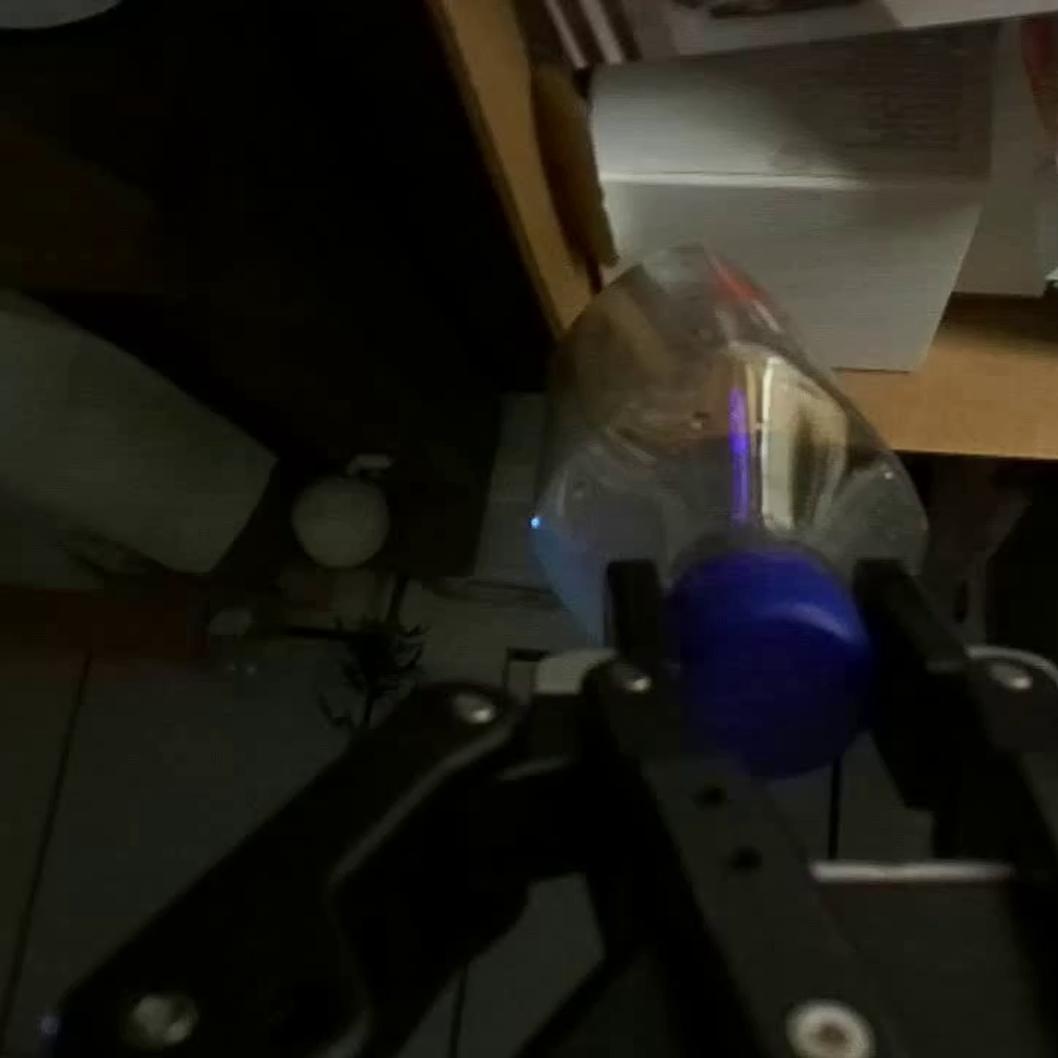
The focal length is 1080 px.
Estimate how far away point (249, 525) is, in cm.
289.2
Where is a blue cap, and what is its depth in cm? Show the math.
Pixel: (769, 626)
Edge pixels: (760, 552), (792, 773)
Apparent size = √((792 − 760)² + (773 − 552)²) = 223 px
True size ≈ 3.2 cm
Distance from the camera = focal length × true size ÷ apparent size = 1080 × 3.2 ÷ 223 = 15.5 cm
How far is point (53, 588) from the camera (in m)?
3.560
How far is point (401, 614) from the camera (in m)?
3.311
